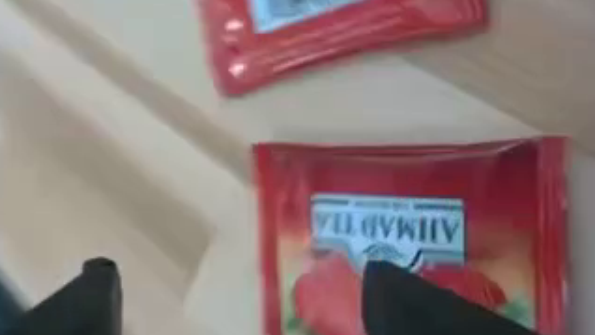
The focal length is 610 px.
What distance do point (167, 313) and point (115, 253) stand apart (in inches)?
1.04

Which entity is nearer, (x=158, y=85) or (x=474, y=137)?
(x=474, y=137)

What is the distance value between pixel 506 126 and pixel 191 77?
7.7 centimetres

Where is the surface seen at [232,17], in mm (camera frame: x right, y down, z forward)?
(-16, -36, 147)

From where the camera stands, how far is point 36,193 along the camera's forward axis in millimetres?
201

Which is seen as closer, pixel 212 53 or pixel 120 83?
pixel 212 53

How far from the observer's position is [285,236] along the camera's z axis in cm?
14.5

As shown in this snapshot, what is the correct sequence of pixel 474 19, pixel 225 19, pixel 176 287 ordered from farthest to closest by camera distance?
pixel 176 287 > pixel 225 19 > pixel 474 19

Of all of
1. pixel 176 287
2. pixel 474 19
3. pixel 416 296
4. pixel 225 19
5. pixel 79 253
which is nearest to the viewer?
pixel 416 296

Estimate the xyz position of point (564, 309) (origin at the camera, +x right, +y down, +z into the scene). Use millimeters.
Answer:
(46, 25, 116)

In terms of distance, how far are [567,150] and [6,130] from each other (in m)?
0.178

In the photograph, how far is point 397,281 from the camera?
0.327ft

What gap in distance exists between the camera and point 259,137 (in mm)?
149

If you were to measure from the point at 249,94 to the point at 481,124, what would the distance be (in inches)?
2.13

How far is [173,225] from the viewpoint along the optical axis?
16.8 centimetres

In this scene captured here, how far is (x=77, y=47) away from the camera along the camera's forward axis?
18.1 centimetres

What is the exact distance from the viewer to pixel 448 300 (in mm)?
92

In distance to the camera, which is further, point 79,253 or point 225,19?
point 79,253

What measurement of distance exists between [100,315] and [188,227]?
8.3cm

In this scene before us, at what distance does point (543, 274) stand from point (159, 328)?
0.348 feet

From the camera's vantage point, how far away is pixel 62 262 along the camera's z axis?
0.648 ft

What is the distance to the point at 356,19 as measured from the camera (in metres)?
0.129

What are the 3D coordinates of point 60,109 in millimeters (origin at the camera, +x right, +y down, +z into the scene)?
(-77, -19, 189)
